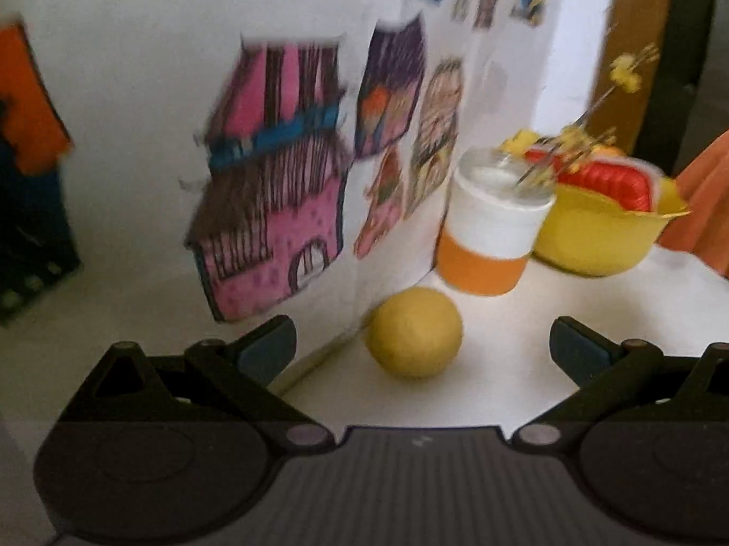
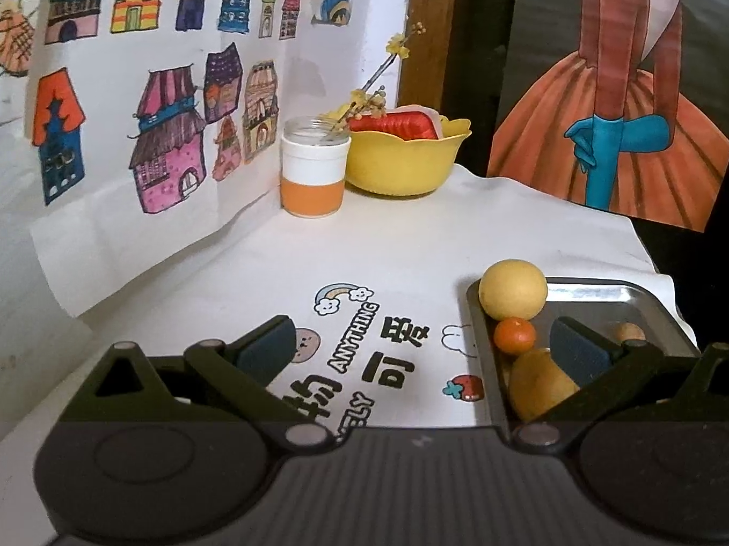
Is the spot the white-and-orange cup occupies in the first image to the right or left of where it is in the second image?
right

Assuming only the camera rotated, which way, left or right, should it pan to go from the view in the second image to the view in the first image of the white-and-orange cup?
left

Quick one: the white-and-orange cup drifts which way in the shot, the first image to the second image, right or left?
left

